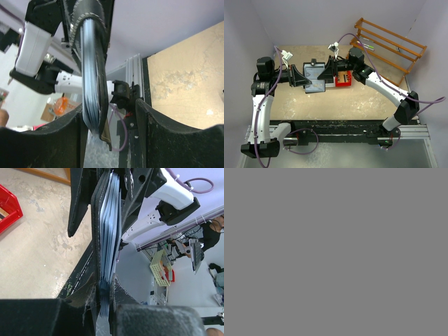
Tell me whether the cards seen at x=89, y=94 is left or right of the end effector.
=> left
